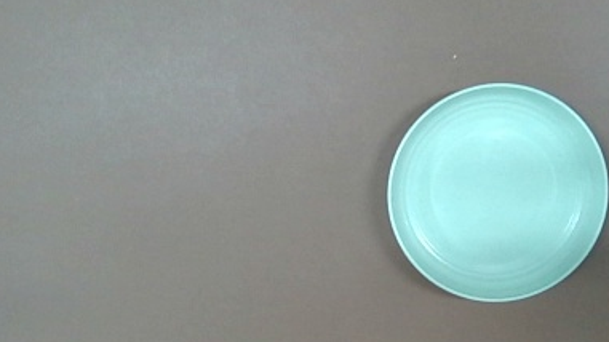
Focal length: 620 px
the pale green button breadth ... 182 millimetres
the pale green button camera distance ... 532 millimetres
